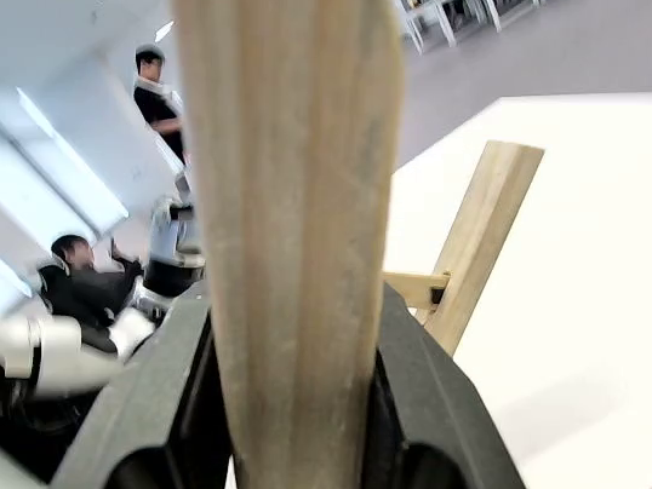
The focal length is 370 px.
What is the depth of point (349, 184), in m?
0.05
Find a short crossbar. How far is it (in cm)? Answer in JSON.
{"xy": [417, 292], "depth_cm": 18.0}
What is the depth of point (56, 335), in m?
0.34
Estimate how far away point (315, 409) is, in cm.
6.2
